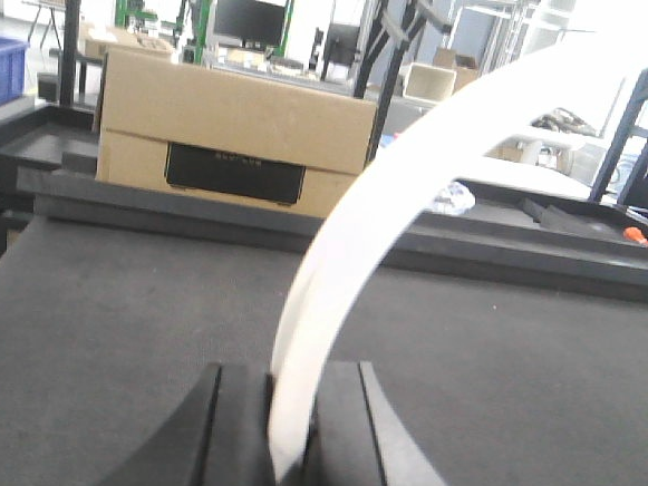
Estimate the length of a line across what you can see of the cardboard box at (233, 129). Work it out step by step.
Real size: about 21.7 cm
Opposite edges: (220, 200), (243, 76)
Size in pixels = sqrt((243 - 220)^2 + (200 - 76)^2) = 126 px
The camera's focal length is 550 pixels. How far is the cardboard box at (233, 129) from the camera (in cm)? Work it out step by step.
Distance from the camera = focal length * real size / size in pixels = 550 * 21.7 / 126 = 94.7 cm
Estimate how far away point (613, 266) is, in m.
1.11
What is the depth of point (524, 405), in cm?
72.2
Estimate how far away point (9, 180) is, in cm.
129.0
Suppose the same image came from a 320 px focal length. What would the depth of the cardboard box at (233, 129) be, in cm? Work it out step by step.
Distance from the camera = focal length * real size / size in pixels = 320 * 21.7 / 126 = 55.1 cm
